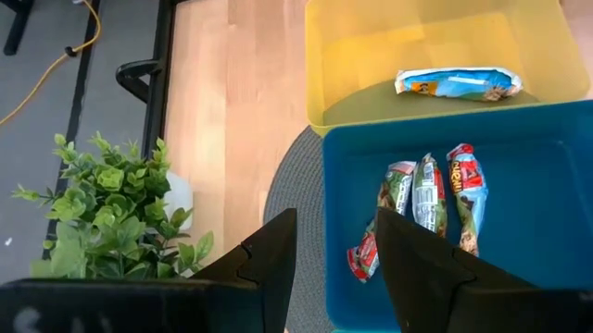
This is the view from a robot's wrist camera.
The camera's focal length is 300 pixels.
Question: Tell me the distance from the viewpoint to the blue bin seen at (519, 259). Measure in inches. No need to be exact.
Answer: About 11 in.

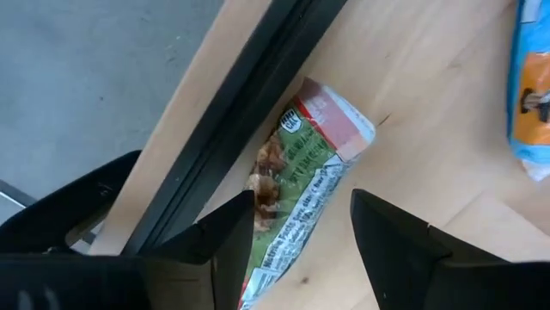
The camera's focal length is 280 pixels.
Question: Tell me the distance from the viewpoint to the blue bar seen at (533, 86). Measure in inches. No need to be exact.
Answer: About 4 in.

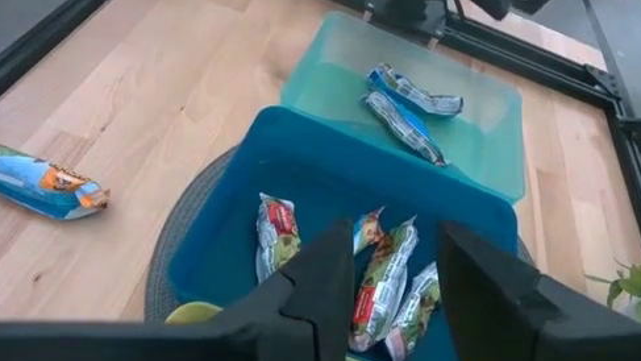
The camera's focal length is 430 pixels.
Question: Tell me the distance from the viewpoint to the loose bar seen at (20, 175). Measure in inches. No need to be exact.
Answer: About 13 in.

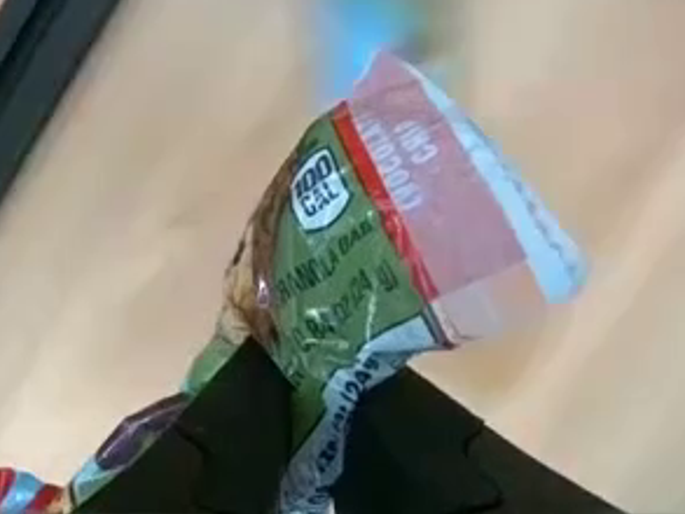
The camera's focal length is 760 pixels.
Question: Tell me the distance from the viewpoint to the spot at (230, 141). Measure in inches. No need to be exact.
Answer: About 8 in.

